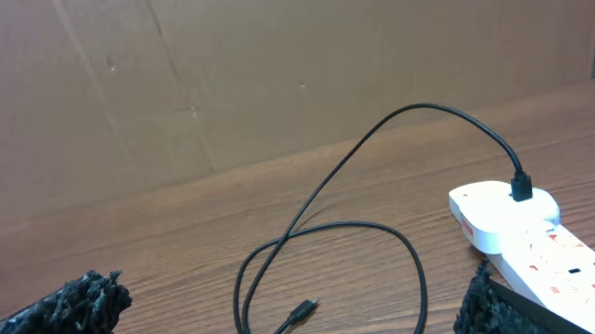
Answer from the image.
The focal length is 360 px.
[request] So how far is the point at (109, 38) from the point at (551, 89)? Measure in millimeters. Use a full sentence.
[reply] In the real scene, the point at (109, 38) and the point at (551, 89) are separated by 728 millimeters, point to point.
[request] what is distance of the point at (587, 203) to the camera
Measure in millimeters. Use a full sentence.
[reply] Along the camera's viewing axis, the point at (587, 203) is 353 millimeters out.
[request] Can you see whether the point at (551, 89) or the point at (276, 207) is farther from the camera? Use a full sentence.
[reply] When the point at (551, 89) and the point at (276, 207) are compared by camera distance, the farther is the point at (551, 89).
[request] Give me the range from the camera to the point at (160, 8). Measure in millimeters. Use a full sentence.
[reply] The point at (160, 8) sits 538 millimeters from the camera.
